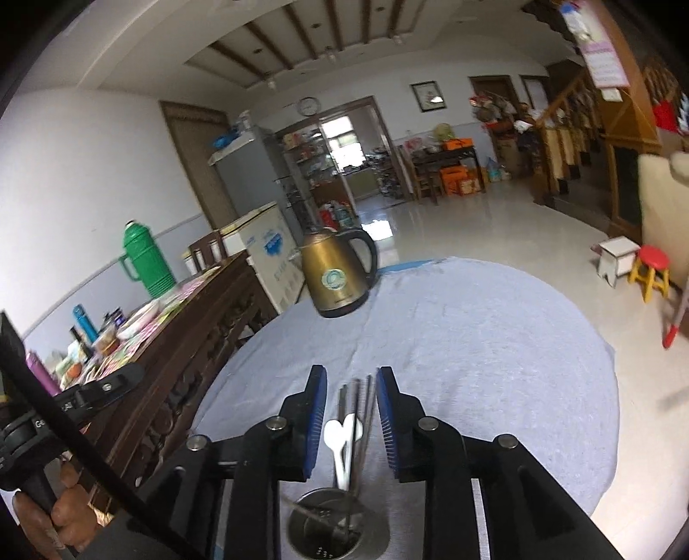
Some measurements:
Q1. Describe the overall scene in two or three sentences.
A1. A large indoor living space is seen past a pair of black gripper jaws, with a cloth-covered round table in front holding a gold and black kettle and a cup of utensils. To the left is a dark carved wooden table with a green flask and other items, with a fridge behind it. A shiny floor leads to a doorway in the back, and a wooden staircase rises on the right.

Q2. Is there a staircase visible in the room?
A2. Yes, on the right.

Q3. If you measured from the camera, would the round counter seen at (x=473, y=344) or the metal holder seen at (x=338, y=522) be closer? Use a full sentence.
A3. For the round counter seen at (x=473, y=344) versus the metal holder seen at (x=338, y=522), closer to the camera is the metal holder.

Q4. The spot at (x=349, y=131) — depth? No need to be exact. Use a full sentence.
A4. The range from the camera to the spot at (x=349, y=131) is 397cm.

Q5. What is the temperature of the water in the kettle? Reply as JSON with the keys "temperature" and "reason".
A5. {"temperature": null, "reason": "The photo can't show how hot or cold the contents are."}

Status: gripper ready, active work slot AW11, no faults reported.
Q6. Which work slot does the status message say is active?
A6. AW11

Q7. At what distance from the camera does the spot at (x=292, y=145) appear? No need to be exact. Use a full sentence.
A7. The z-distance from the camera to the spot at (x=292, y=145) is 390cm.

